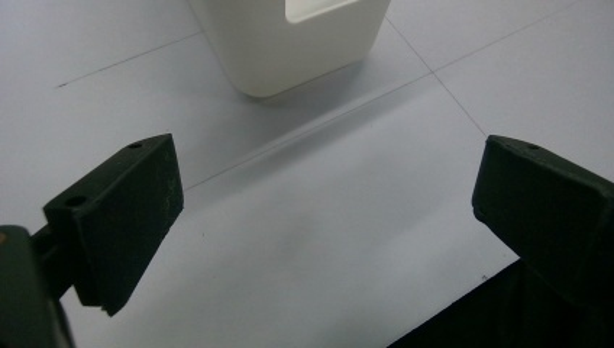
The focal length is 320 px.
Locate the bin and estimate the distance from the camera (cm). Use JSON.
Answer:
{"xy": [290, 39], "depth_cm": 13.8}

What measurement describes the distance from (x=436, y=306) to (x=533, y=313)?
1.75 inches

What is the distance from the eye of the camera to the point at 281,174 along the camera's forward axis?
0.161 m

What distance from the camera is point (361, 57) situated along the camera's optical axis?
181mm

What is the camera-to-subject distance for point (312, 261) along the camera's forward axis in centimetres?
14.6

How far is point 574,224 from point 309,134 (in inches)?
4.85

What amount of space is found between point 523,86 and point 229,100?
0.174 metres

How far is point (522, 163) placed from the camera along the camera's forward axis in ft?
0.252

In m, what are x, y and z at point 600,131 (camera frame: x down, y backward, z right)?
(-0.024, -0.177, 0.166)

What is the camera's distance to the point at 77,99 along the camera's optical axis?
0.570 ft

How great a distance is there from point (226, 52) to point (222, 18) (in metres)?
0.026

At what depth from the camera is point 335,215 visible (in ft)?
0.507

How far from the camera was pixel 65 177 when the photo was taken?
6.17 inches

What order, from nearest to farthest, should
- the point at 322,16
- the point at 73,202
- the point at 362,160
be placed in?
1. the point at 73,202
2. the point at 322,16
3. the point at 362,160

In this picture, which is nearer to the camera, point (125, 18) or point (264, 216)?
point (264, 216)

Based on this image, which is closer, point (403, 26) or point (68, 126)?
point (68, 126)

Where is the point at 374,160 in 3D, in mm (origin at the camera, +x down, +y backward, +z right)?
(-7, -166, 35)

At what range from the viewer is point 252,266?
14.4 cm
